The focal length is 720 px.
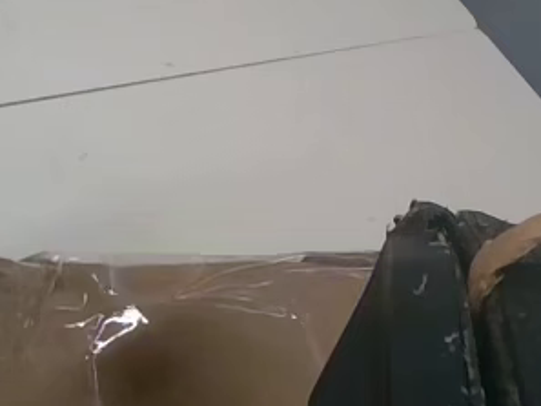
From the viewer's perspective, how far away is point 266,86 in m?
0.375

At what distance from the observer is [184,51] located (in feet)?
1.170

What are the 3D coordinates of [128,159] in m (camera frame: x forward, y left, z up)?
(0.298, 0.055, 0.018)

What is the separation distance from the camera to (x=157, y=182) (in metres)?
0.298

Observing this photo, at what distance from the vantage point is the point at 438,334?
0.065 meters

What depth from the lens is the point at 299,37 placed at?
42.1cm

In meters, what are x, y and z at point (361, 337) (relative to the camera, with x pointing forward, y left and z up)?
(0.072, -0.009, -0.013)

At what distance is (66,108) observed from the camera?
29.8 cm

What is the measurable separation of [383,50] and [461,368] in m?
0.428

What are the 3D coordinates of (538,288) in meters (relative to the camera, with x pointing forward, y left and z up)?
(0.070, -0.027, -0.009)

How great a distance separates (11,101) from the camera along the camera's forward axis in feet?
0.941

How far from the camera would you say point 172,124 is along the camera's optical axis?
0.322 metres

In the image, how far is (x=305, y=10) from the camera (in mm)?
443
